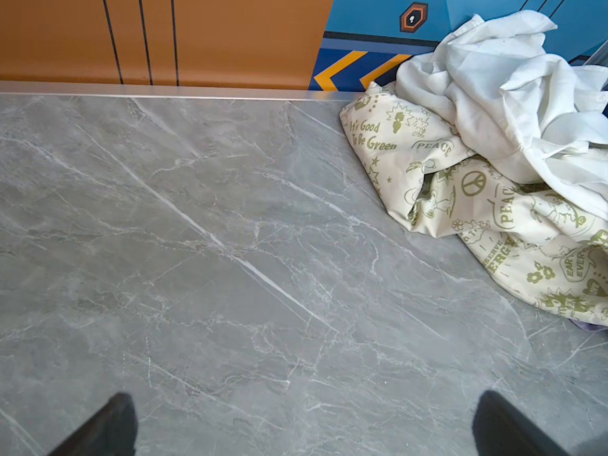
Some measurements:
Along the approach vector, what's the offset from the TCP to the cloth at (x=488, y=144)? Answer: 32.1 centimeters.
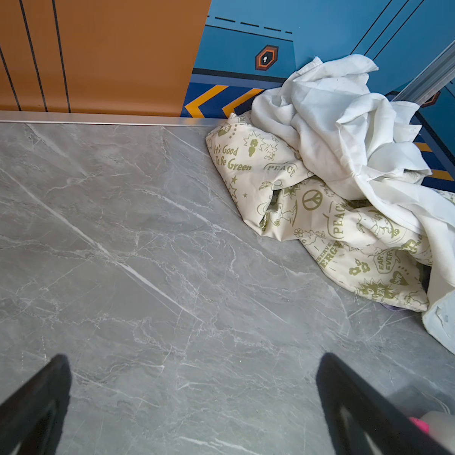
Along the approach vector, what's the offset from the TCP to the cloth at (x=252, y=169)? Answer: 33.4 centimeters.
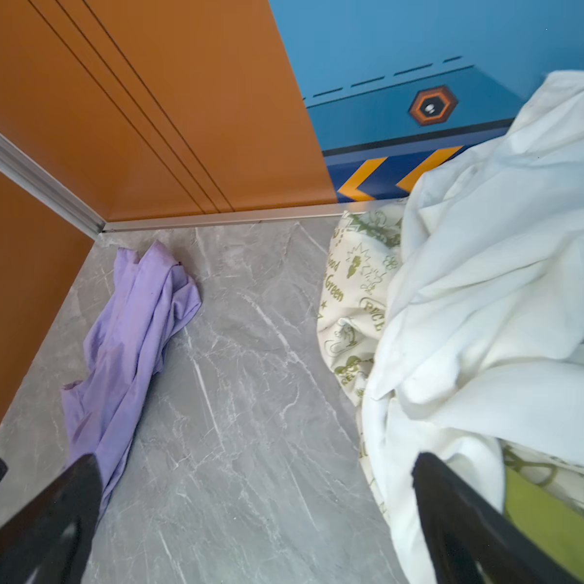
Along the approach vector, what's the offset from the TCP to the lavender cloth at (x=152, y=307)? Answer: 36.1 centimeters.
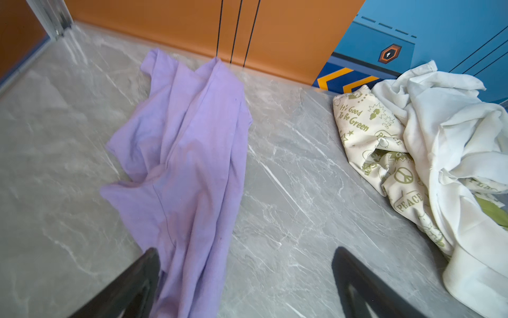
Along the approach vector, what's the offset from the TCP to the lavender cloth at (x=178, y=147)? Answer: 17.1 centimeters.
